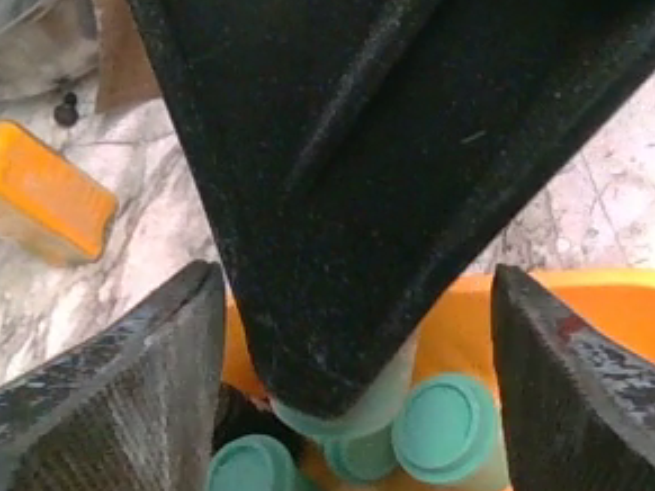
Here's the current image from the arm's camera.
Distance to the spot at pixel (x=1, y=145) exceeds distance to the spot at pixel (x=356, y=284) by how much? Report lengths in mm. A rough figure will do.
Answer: 322 millimeters
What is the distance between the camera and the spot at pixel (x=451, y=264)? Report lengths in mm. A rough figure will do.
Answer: 110 millimeters
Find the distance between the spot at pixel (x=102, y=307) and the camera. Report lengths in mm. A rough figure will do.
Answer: 470 millimeters
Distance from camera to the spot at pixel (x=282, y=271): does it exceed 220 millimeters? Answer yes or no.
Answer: no
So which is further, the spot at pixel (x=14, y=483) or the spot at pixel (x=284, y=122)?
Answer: the spot at pixel (x=284, y=122)
